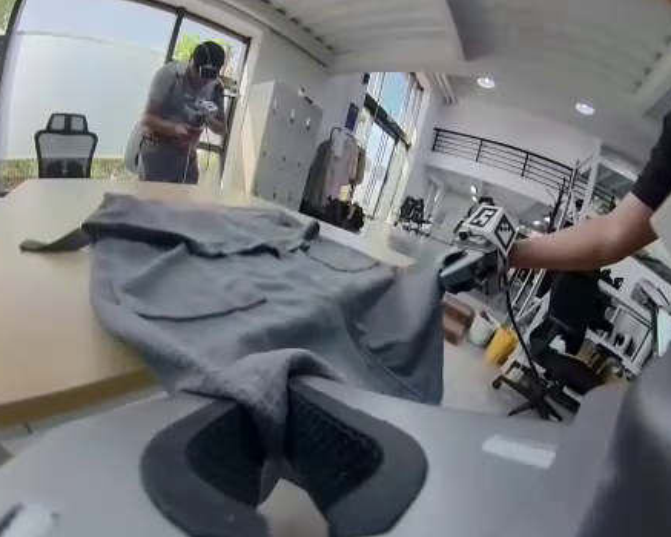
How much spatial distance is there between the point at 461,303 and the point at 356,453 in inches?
105.14

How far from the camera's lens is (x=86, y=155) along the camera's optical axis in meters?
1.029

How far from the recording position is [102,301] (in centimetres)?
13.1

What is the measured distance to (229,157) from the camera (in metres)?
2.481

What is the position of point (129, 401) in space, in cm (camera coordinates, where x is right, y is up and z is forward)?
(-13.6, -9.8, 10.7)

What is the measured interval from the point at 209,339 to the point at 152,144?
1526 mm

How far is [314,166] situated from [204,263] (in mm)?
3570

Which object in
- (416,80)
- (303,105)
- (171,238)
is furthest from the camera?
(416,80)

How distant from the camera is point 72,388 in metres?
0.072

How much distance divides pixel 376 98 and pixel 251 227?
5.616 metres

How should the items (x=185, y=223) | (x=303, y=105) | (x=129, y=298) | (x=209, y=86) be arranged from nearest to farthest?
(x=129, y=298) < (x=185, y=223) < (x=209, y=86) < (x=303, y=105)

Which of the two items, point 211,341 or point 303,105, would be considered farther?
point 303,105

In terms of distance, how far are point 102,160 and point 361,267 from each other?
279.5 centimetres

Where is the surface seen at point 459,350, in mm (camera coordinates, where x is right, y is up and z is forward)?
(1120, -709, 1991)

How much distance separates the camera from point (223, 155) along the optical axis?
8.382 feet

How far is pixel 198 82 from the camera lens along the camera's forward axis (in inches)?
37.98

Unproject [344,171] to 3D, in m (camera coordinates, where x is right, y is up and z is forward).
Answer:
(0.199, 1.614, 3.756)

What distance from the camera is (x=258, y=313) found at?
220 mm

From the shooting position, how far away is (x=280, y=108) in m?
2.150

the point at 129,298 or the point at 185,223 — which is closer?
the point at 129,298

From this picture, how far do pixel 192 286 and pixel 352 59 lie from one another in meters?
3.904

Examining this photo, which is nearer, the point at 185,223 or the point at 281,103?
the point at 185,223

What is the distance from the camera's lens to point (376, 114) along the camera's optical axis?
4818 millimetres
